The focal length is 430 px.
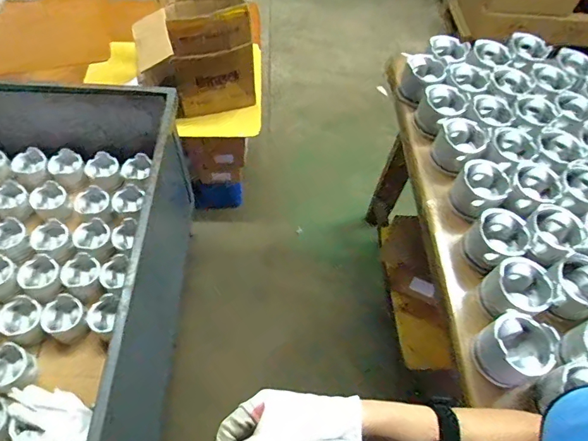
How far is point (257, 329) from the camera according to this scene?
1.806 meters

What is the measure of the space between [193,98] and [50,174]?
49.3cm

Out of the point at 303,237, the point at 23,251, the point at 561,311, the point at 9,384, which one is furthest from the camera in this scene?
the point at 303,237

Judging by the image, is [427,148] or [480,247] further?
[427,148]

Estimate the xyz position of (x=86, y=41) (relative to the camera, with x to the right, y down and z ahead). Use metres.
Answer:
(-0.917, -0.794, 1.894)

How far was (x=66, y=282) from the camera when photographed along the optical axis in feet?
3.431

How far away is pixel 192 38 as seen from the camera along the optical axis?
126.3 cm

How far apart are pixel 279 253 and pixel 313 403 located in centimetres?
133.3

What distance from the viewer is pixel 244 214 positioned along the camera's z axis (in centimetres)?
170.3

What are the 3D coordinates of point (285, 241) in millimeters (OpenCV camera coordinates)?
(-35, 87, 1754)

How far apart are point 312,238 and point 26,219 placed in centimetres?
99.8

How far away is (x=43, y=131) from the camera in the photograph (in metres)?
1.255

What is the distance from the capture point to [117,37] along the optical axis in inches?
74.47

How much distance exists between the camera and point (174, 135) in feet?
4.158

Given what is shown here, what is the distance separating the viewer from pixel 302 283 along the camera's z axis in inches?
69.88

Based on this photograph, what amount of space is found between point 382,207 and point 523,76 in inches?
27.85

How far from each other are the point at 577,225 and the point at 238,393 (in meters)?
1.401

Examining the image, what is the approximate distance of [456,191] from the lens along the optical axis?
80.3 cm

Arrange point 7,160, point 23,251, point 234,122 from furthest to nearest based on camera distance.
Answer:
point 234,122 → point 7,160 → point 23,251

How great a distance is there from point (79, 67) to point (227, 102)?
914 millimetres

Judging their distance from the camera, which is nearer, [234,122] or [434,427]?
[434,427]

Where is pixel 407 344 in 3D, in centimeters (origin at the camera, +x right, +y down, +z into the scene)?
(35.4, 38.5, 133.3)

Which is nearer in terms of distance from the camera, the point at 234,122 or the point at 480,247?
the point at 480,247
